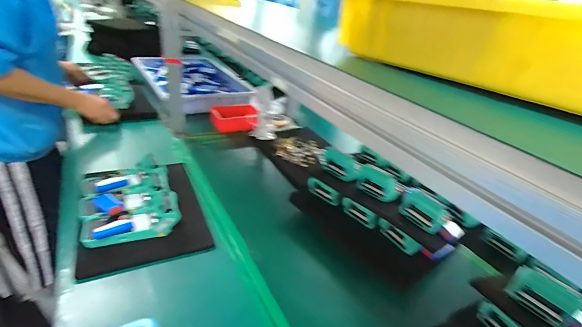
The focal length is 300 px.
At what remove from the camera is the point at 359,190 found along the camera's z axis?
0.720 m

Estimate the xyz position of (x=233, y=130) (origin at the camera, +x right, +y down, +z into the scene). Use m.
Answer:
(-0.210, -0.120, 1.110)

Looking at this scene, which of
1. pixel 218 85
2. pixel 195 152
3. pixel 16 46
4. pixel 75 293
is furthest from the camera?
pixel 218 85

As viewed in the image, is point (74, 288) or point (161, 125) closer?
point (74, 288)

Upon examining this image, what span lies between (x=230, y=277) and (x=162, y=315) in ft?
0.455

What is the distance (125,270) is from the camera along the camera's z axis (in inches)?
21.65

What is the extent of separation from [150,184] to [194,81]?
795 millimetres

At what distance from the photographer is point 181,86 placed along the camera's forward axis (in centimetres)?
123.7

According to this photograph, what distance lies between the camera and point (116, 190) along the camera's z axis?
0.693m

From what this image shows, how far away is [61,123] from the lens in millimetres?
941

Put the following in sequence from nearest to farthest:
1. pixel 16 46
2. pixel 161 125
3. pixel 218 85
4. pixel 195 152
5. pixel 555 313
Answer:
pixel 555 313
pixel 16 46
pixel 195 152
pixel 161 125
pixel 218 85

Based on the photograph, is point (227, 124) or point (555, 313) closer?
point (555, 313)

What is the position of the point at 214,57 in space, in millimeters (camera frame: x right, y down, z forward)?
(-496, -681, 1972)

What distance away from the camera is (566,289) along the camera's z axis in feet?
1.456

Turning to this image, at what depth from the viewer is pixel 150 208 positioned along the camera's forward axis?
2.123 ft

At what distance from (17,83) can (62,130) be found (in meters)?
0.260

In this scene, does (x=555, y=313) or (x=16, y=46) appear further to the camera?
(x=16, y=46)

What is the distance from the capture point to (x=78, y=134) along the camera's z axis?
1.007 metres

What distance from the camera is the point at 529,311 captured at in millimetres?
480

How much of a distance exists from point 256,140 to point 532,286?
0.831 meters

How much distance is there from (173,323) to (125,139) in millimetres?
675

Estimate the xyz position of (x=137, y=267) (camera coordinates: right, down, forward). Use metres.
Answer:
(-0.286, 0.194, 0.560)

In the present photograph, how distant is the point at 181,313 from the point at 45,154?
0.701 metres
